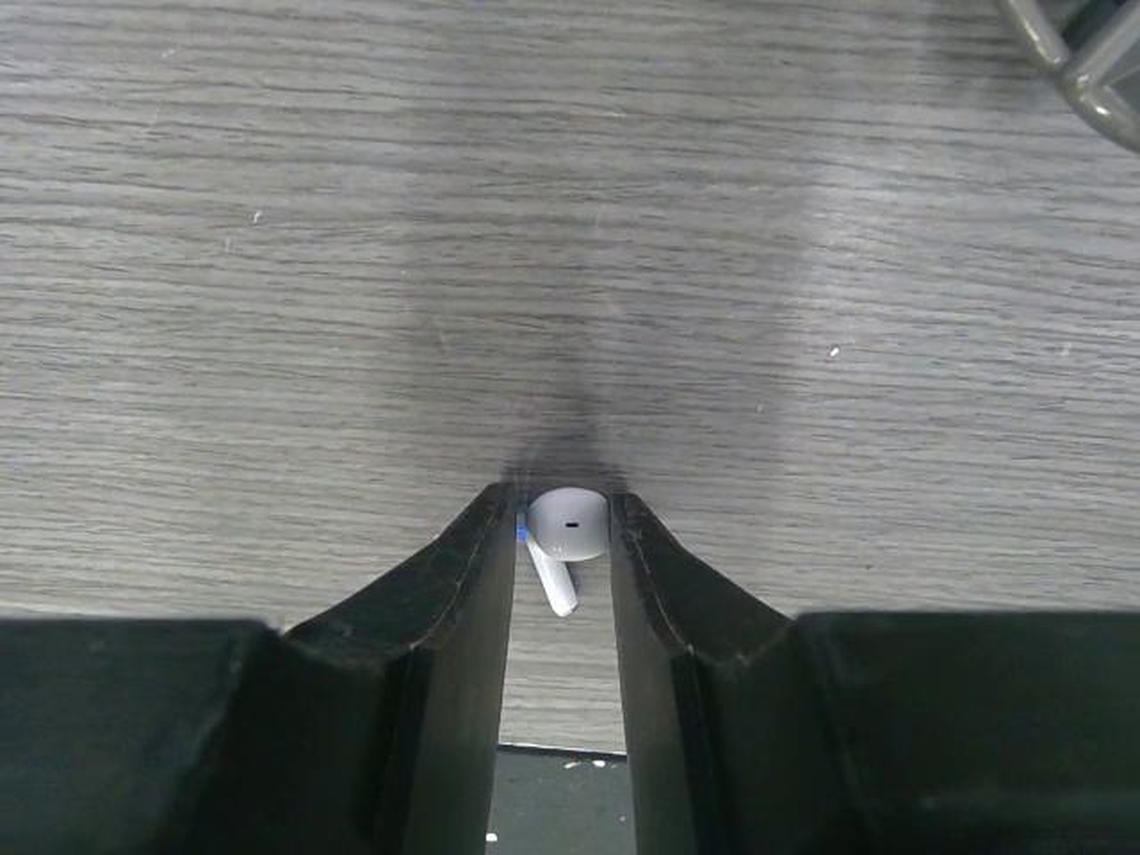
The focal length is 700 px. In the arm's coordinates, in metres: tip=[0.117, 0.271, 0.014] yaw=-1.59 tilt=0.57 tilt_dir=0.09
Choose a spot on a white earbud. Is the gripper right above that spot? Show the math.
White earbud: at (567, 521)
Going straight down, the gripper lands at: (559, 510)
Gap right in the image ~ 0.002 m
Gap up in the image ~ 0.000 m
Image right, in the arm's axes = (cos(yaw), sin(yaw)) = (cos(-1.59), sin(-1.59)) = (-0.019, -1.000)
Image up, in the arm's axes = (-sin(yaw), cos(yaw)) = (1.000, -0.019)
Move = gap right * image right + gap up * image up = 0.002 * (-0.019, -1.000) + 0.000 * (1.000, -0.019) = (0.000, -0.002) m
Goal = tip + move = (0.117, 0.271) + (0.000, -0.002) = (0.117, 0.269) m
Length of the move = sqrt(0.000**2 + (-0.002)**2) = 0.002 m
Lined up (within 0.02 m)? 0.002 < 0.02, so yes
